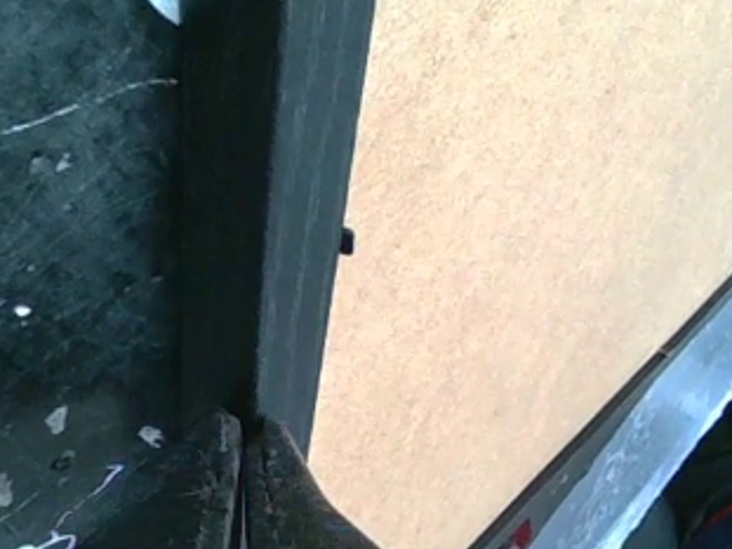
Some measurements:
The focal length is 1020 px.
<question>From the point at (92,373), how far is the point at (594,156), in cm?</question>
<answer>14.9</answer>
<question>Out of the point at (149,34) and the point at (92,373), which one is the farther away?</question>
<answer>point at (92,373)</answer>
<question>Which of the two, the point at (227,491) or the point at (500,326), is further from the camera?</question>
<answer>point at (500,326)</answer>
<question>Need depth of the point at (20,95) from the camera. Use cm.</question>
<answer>9.7</answer>
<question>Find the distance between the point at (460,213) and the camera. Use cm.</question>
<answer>19.7</answer>
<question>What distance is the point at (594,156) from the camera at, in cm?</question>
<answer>24.4</answer>
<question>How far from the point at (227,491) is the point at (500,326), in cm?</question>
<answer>14.9</answer>
